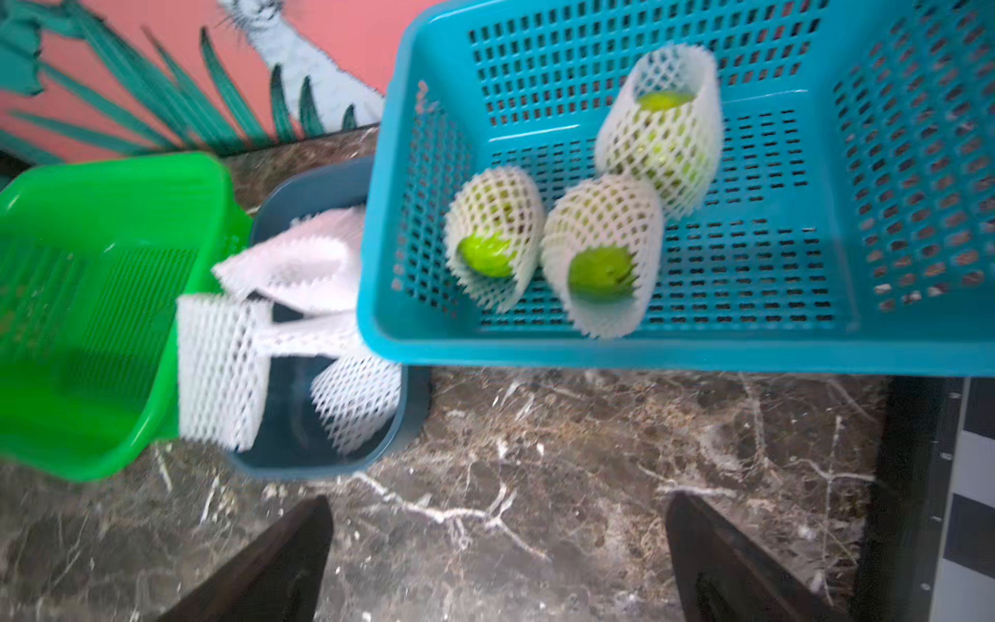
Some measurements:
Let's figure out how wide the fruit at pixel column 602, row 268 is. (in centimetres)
3.8 centimetres
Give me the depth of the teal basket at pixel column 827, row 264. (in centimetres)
24.9 centimetres
